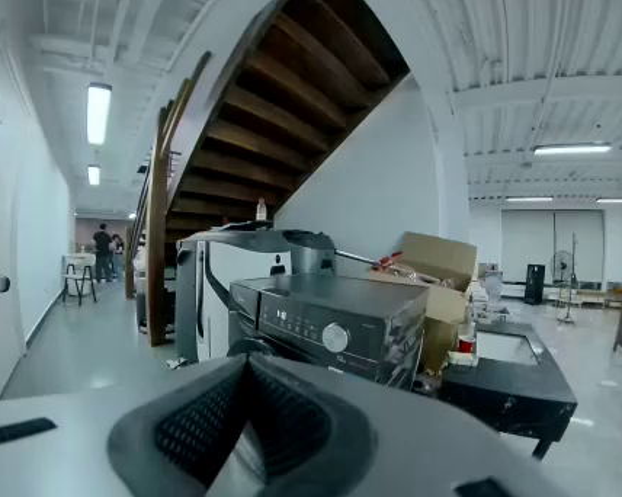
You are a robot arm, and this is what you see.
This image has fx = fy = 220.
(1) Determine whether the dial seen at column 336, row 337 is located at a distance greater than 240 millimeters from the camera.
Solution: yes
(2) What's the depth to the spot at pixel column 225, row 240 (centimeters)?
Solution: 106.5 centimeters
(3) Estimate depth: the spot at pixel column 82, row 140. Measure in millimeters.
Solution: 1760 millimeters
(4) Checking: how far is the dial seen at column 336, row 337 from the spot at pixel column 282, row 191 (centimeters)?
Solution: 203.9 centimeters
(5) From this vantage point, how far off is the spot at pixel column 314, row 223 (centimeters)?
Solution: 224.4 centimeters
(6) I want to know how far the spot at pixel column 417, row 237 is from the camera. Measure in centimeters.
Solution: 170.2 centimeters
